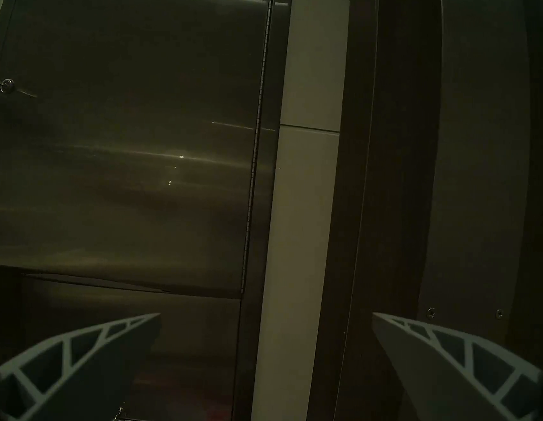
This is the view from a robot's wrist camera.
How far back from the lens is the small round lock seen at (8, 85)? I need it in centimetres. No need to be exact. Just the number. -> 39
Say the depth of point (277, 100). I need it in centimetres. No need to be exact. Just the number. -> 38
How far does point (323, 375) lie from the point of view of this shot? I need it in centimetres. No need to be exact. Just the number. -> 41
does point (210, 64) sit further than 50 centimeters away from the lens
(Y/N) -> N.
